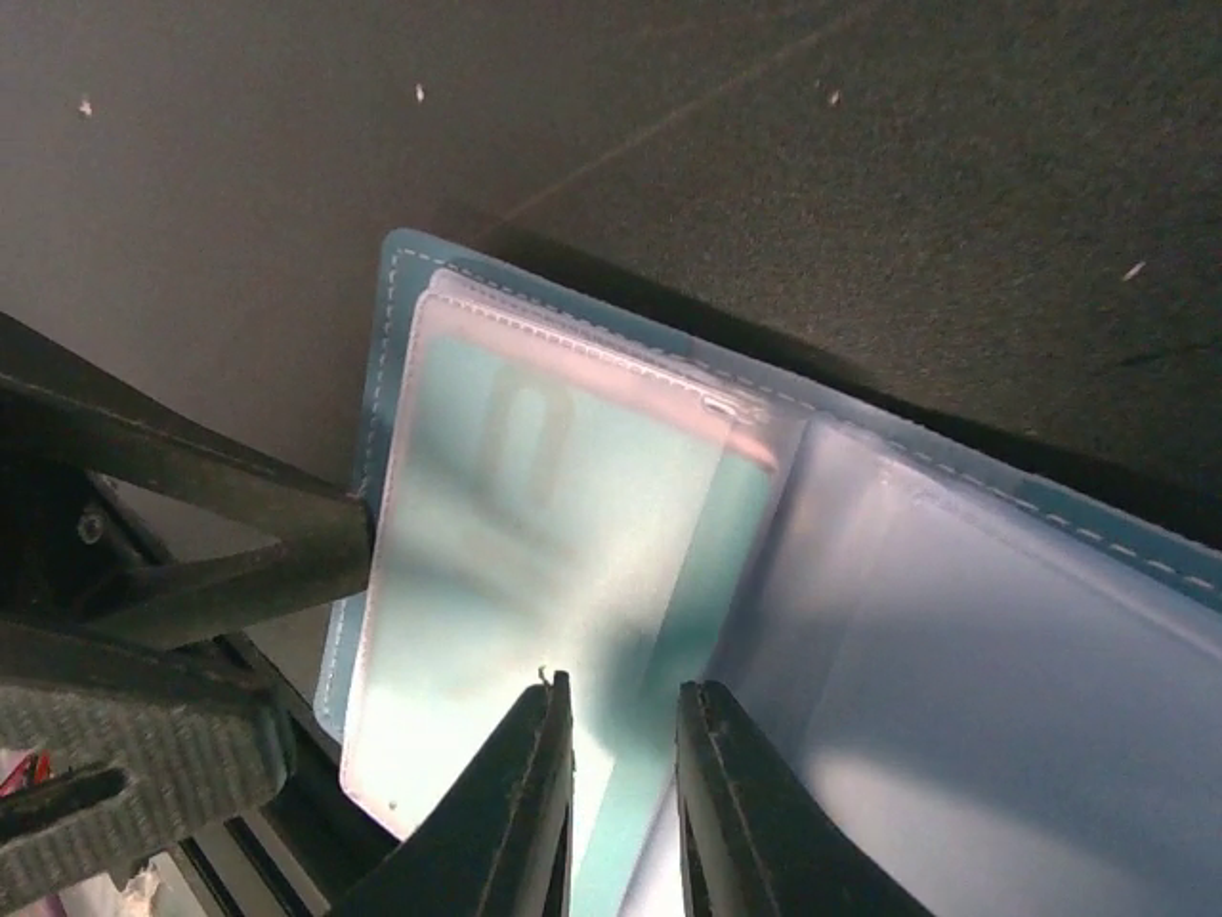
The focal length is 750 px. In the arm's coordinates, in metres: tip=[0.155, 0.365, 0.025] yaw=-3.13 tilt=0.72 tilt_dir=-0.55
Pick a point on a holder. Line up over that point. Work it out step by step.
Holder: pixel (993, 631)
Where the gripper would land: (647, 707)
Error right in the image ≈ 0.040 m
Error up in the image ≈ 0.018 m
Image right, in the arm's axes = (cos(yaw), sin(yaw)) = (cos(-3.13), sin(-3.13)) = (-1.000, -0.012)
Image up, in the arm's axes = (-sin(yaw), cos(yaw)) = (0.012, -1.000)
Move = error right * image right + error up * image up = 0.040 * (-1.000, -0.012) + 0.018 * (0.012, -1.000) = (-0.040, -0.018) m
New position = tip + move = (0.155, 0.365) + (-0.040, -0.018) = (0.115, 0.347) m
Distance to move = sqrt((-0.040)^2 + (-0.018)^2) = 0.044 m
Lined up before the move (within 0.02 m)? 0.044 >= 0.02, so no
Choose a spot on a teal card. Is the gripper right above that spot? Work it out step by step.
Teal card: pixel (734, 556)
Where the gripper would land: (647, 707)
Error right in the image ≈ 0.012 m
Error up in the image ≈ 0.022 m
Image right, in the arm's axes = (cos(yaw), sin(yaw)) = (cos(-3.13), sin(-3.13)) = (-1.000, -0.012)
Image up, in the arm's axes = (-sin(yaw), cos(yaw)) = (0.012, -1.000)
Move = error right * image right + error up * image up = 0.012 * (-1.000, -0.012) + 0.022 * (0.012, -1.000) = (-0.012, -0.022) m
New position = tip + move = (0.155, 0.365) + (-0.012, -0.022) = (0.143, 0.343) m
Distance to move = sqrt((-0.012)^2 + (-0.022)^2) = 0.025 m
Lined up (within 0.02 m)? 0.025 >= 0.02, so no
